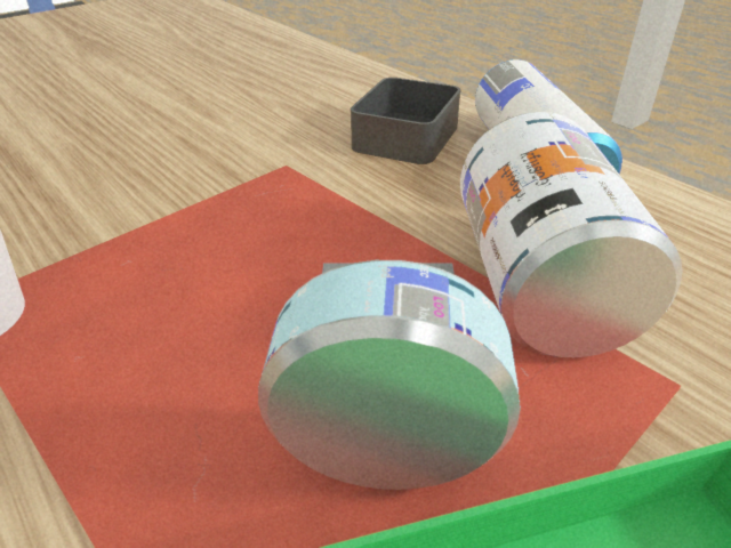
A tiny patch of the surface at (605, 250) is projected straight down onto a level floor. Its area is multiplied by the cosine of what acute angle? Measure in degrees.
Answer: 90
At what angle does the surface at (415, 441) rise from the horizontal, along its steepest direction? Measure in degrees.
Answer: 90
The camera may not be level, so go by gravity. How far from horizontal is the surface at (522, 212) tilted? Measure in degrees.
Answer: 44
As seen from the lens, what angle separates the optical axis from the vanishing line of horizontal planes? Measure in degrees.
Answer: 39
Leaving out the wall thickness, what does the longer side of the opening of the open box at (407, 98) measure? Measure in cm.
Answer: 7.2
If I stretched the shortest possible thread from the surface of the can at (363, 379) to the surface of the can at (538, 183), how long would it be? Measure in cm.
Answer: 3.3
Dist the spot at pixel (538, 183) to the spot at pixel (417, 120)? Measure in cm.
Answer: 23.7
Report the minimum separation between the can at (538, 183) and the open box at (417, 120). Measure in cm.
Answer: 8.7
